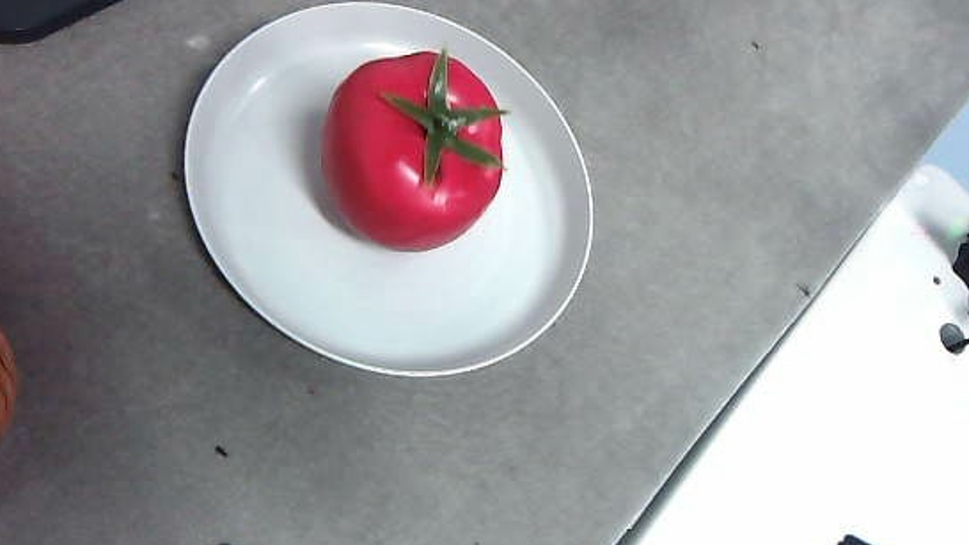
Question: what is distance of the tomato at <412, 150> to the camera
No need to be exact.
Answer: Roughly 32 centimeters

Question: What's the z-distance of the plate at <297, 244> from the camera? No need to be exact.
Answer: Roughly 36 centimeters

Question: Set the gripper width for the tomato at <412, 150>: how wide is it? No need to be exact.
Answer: Roughly 7 centimeters

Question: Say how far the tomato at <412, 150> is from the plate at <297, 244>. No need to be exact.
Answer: Roughly 7 centimeters

